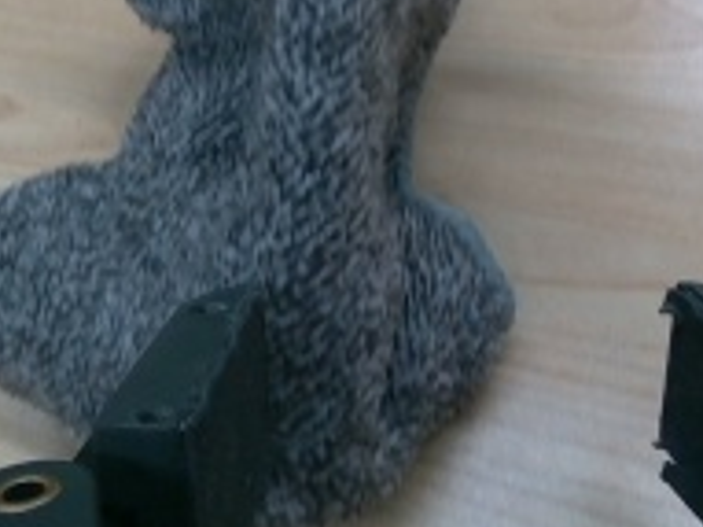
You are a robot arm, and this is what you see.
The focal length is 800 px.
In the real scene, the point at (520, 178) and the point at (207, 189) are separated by 0.07 m, point to point.
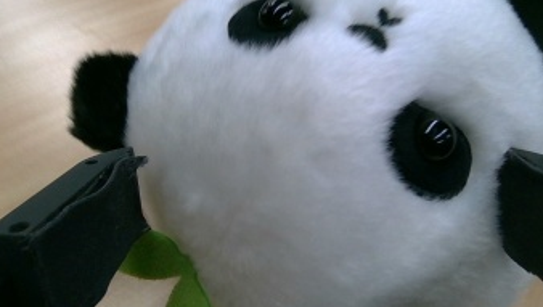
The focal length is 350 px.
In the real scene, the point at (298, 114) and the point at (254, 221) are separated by 0.03 m, point to point.
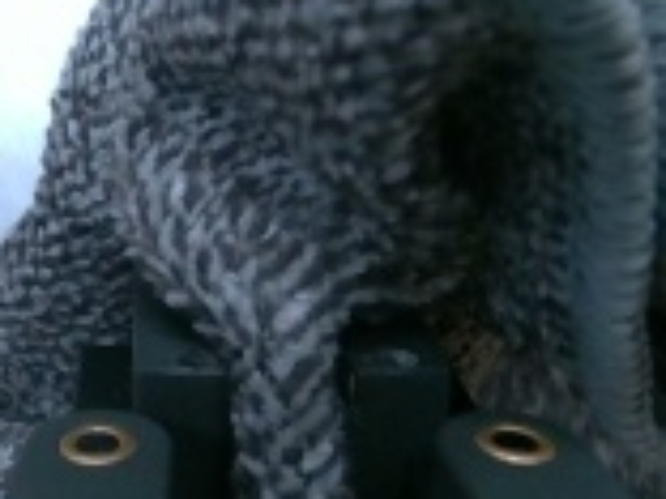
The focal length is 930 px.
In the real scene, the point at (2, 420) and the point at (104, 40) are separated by 0.04 m, point to point.
